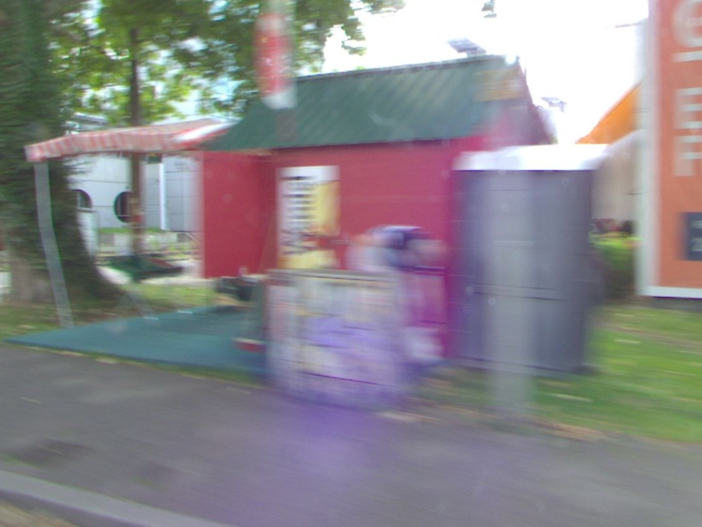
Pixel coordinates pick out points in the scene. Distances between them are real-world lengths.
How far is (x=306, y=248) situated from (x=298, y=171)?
784 mm

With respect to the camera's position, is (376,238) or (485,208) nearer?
(376,238)

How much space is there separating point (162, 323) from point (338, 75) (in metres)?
3.77

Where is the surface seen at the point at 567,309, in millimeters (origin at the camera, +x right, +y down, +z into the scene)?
(1938, 396, 5728)

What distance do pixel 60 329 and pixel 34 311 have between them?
124 centimetres

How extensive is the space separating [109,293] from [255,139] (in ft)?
12.9

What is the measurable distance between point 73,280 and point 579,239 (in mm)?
7270

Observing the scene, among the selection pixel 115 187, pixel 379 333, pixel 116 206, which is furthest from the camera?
pixel 116 206

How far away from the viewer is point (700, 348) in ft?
24.6

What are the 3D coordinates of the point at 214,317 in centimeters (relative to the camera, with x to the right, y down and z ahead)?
(-178, 68, 924)

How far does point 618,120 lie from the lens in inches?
814

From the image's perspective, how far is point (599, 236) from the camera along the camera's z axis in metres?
6.30

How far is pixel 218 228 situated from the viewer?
7.08 meters

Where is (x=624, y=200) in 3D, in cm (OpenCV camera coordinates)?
(1070, -236, 2459)

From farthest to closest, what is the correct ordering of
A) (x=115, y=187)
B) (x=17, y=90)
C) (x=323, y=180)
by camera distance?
1. (x=115, y=187)
2. (x=17, y=90)
3. (x=323, y=180)

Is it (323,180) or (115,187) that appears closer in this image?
(323,180)

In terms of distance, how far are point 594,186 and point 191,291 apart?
989 cm

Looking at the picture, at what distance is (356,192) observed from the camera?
6749mm

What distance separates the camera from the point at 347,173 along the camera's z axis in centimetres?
678

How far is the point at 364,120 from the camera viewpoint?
691 cm

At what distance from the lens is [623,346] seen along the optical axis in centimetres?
755

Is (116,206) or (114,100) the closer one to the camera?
(114,100)

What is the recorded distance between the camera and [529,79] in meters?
7.14
